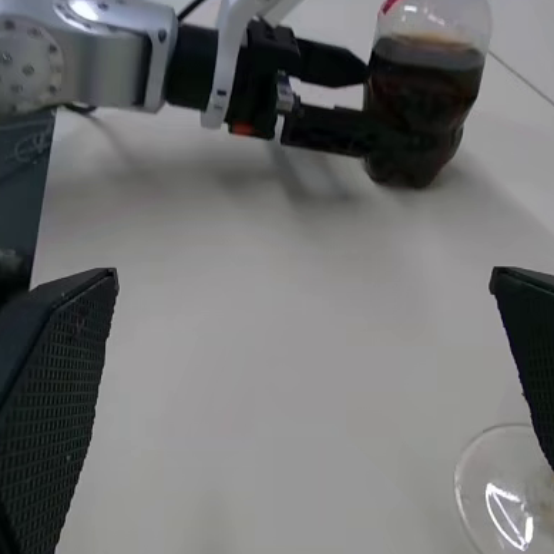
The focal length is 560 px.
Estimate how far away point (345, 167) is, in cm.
40.0
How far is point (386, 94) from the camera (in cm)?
35.0
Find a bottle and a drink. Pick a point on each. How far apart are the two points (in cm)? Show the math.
Bottle: at (433, 32), depth ≈ 33.0 cm
Drink: at (423, 79), depth ≈ 33.9 cm
Gap in the image plane ≈ 2.6 cm
Depth gap = 33.9 − 33.0 = 0.9 cm
Straight-line distance = √(gap in the image plane² + depth gap²) = √(2.6² + 0.9²) = 2.8 cm
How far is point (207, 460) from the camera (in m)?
0.235
